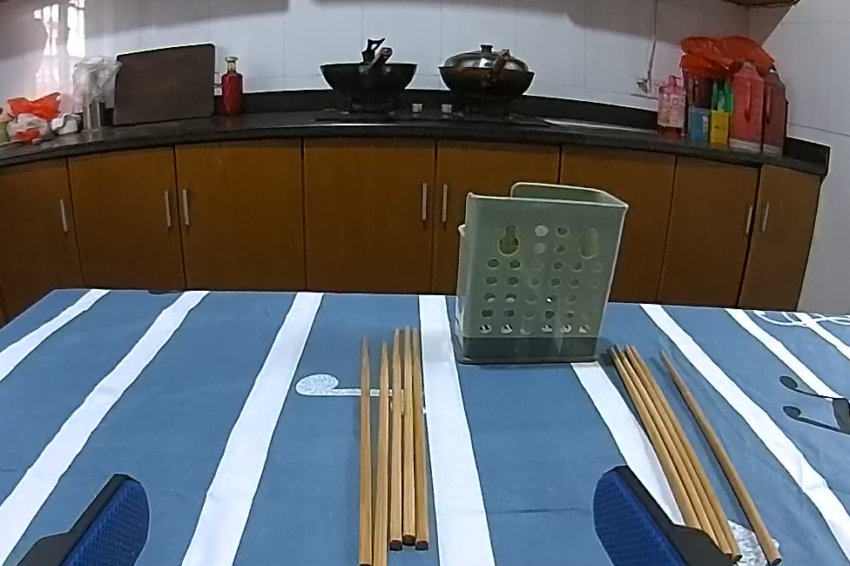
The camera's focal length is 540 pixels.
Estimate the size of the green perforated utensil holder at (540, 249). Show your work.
True span ≈ 15.5 cm
Edges: (533, 362), (546, 183)
Span in pixels = √((546 - 533)² + (362 - 183)²) = 179 px
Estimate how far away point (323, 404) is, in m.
0.386
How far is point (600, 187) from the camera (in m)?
1.504
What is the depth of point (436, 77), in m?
1.879
